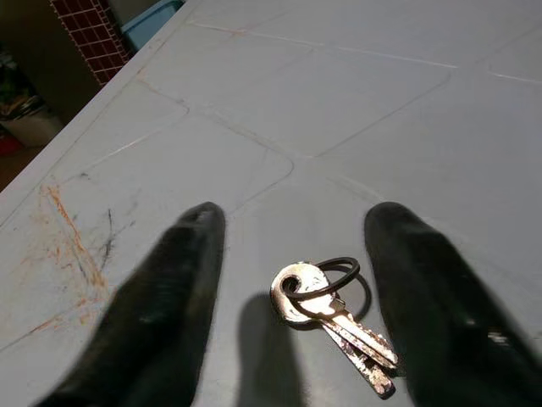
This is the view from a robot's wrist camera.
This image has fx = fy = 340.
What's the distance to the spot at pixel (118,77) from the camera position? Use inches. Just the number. 13.0
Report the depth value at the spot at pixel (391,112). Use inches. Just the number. 7.4
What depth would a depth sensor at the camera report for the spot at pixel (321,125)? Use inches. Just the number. 7.6
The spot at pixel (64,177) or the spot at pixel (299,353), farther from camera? spot at pixel (64,177)
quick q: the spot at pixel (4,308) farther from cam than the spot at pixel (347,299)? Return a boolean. true
